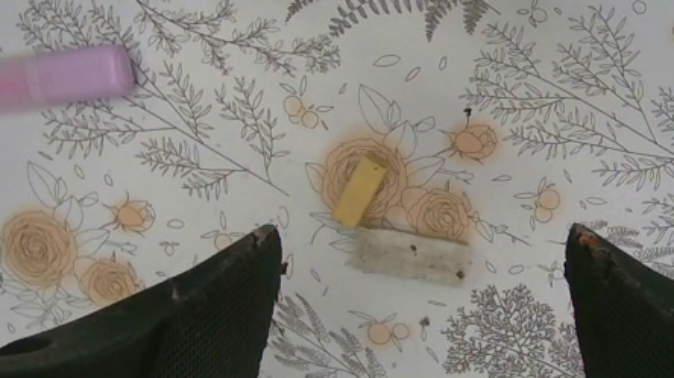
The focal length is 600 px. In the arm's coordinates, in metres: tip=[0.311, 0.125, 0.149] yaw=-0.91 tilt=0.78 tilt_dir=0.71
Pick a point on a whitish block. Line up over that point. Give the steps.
Whitish block: at (413, 254)
Spot straight below the gripper: (441, 175)
Gap right in the image ≈ -0.013 m
Gap up in the image ≈ -0.036 m
Image right, in the arm's axes = (cos(yaw), sin(yaw)) = (cos(-0.91), sin(-0.91)) = (0.614, -0.790)
Image up, in the arm's axes = (-sin(yaw), cos(yaw)) = (0.790, 0.614)
Move = gap right × image right + gap up × image up = -0.013 × (0.614, -0.790) + (-0.036) × (0.790, 0.614) = (-0.036, -0.012) m
New position = tip + move = (0.311, 0.125) + (-0.036, -0.012) = (0.275, 0.113) m
Distance to move = √((-0.036)² + (-0.012)²) = 0.038 m
Lined up already (within 0.02 m)? 0.038 ≥ 0.02, so no
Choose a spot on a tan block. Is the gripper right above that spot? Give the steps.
Tan block: at (362, 189)
Spot straight below the gripper: (441, 175)
Gap right in the image ≈ -0.034 m
Gap up in the image ≈ -0.004 m
Image right, in the arm's axes = (cos(yaw), sin(yaw)) = (cos(-0.91), sin(-0.91)) = (0.614, -0.790)
Image up, in the arm's axes = (-sin(yaw), cos(yaw)) = (0.790, 0.614)
Move = gap right × image right + gap up × image up = -0.034 × (0.614, -0.790) + (-0.004) × (0.790, 0.614) = (-0.024, 0.024) m
New position = tip + move = (0.311, 0.125) + (-0.024, 0.024) = (0.287, 0.149) m
Distance to move = √((-0.024)² + 0.024²) = 0.034 m
Lined up (within 0.02 m)? 0.034 ≥ 0.02, so no
